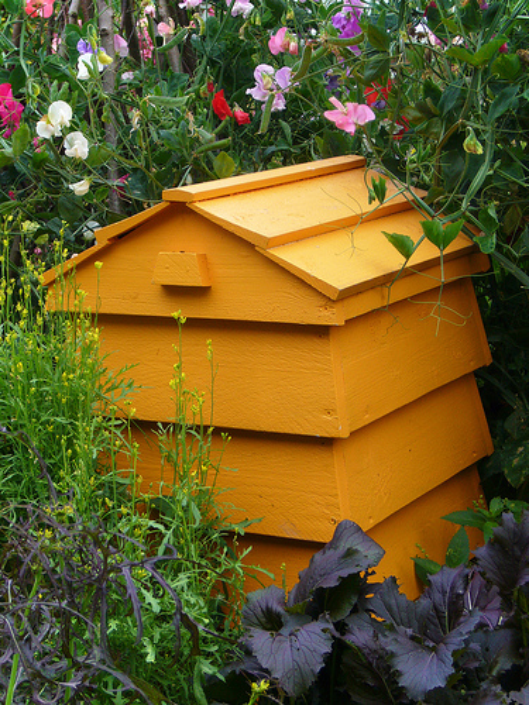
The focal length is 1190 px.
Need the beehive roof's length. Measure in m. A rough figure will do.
A ruler laid along the beehive roof would read about 0.7 meters.
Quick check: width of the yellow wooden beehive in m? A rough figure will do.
Side to side, the width of the yellow wooden beehive is about 0.6 meters.
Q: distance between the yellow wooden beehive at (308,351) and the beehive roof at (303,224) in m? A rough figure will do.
Straight-line distance, the yellow wooden beehive at (308,351) to the beehive roof at (303,224): 0.2 meters.
